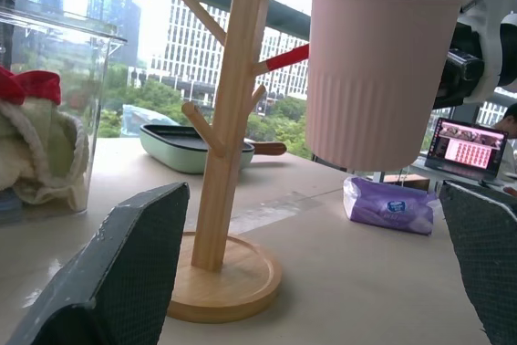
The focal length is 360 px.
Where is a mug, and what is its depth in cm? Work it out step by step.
Position in the image: (373, 70)
Endpoints: (308, 76), (438, 83)
Apparent span = √((438 - 308)² + (83 - 76)²) = 130 px
Actual span ≈ 8.3 cm
Depth = focal length · actual span / apparent span = 360 · 8.3 / 130 = 23.0 cm
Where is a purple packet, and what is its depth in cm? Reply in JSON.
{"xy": [391, 205], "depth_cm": 53.8}
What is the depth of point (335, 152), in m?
0.242
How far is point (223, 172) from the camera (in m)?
0.260
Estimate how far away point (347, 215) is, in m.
0.561
